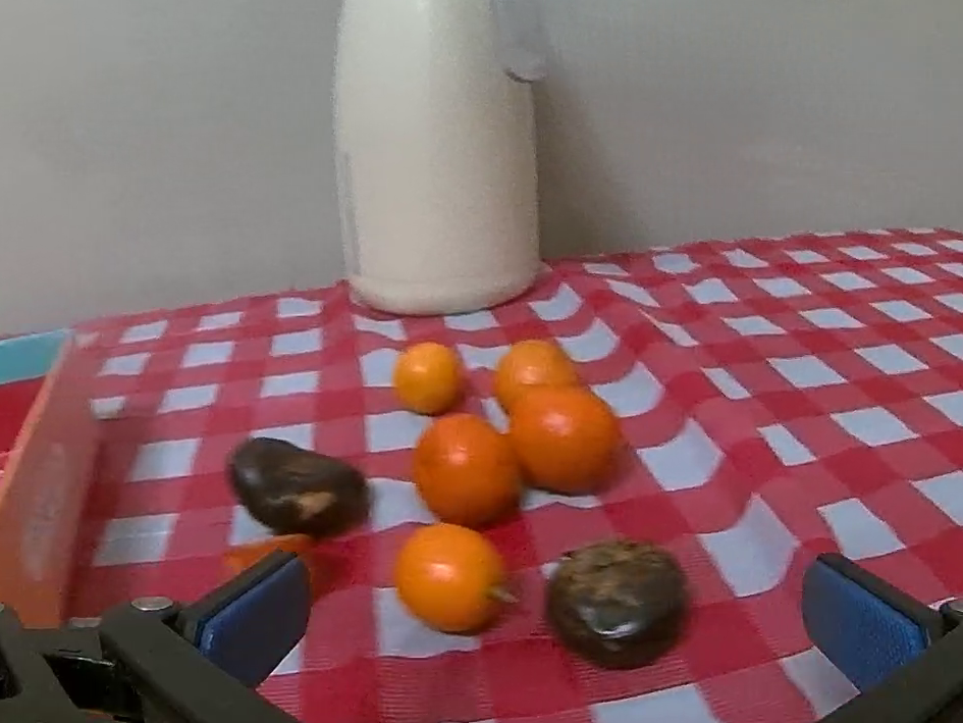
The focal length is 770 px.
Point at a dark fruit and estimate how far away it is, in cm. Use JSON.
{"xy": [618, 598], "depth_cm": 20.1}
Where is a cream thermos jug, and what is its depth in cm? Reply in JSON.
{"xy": [442, 50], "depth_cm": 40.4}
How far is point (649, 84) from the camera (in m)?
0.577
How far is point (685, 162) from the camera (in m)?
0.610
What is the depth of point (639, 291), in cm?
49.4
